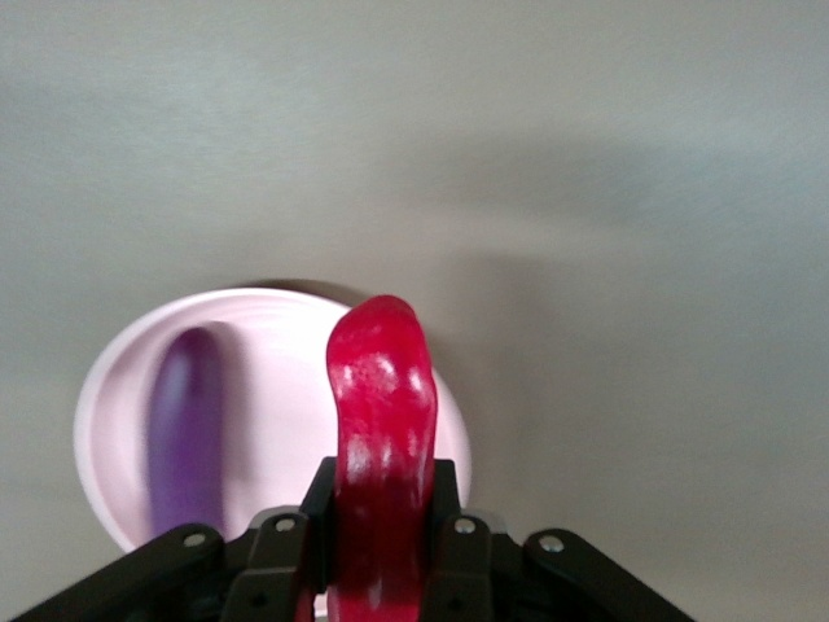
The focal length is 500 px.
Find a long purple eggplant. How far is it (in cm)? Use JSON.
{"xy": [185, 404], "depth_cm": 22.7}
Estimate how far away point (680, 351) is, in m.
0.27
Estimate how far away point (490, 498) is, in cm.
29.7
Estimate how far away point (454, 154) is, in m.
0.24
